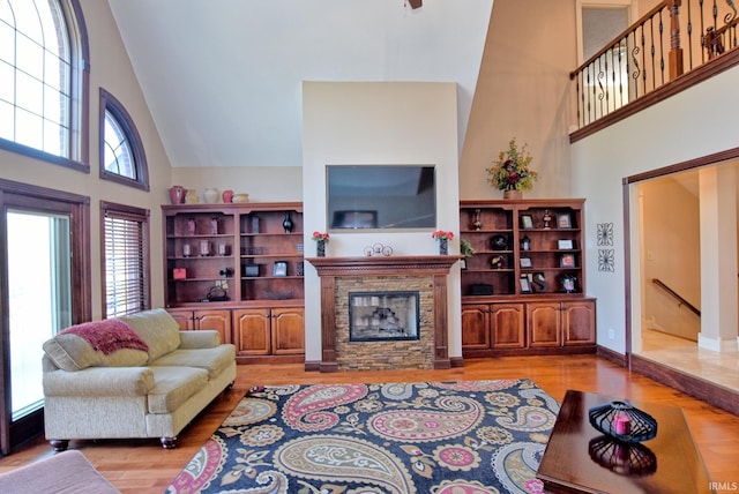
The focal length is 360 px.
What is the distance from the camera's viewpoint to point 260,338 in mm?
4914

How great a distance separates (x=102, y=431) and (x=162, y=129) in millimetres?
3964

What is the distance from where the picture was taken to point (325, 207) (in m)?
4.63

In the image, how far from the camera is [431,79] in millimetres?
4688

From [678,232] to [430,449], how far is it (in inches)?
237

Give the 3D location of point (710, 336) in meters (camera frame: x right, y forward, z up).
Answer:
(4.38, 4.67, -1.15)

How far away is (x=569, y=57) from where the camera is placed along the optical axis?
5887 mm

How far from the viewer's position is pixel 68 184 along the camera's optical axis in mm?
3420

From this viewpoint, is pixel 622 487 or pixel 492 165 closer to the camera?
pixel 622 487

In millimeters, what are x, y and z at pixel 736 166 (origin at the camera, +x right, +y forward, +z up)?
(4640, 4598, 1016)

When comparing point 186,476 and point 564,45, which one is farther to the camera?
point 564,45

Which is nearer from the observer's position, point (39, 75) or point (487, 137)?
point (39, 75)

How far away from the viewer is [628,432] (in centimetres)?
197

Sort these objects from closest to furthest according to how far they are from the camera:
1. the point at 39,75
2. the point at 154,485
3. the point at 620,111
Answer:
the point at 154,485 < the point at 39,75 < the point at 620,111

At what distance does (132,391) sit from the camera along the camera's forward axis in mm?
2770

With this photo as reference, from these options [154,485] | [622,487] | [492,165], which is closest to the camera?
[622,487]

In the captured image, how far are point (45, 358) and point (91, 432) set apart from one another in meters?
0.68

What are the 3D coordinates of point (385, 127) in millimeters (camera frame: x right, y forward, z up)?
(202, 4707, 1548)

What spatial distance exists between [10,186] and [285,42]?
10.0ft

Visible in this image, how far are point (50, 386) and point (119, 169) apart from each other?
2635 millimetres

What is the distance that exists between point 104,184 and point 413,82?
3811 mm

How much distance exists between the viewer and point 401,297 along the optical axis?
4.73 metres

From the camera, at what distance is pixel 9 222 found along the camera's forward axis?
2.93 metres
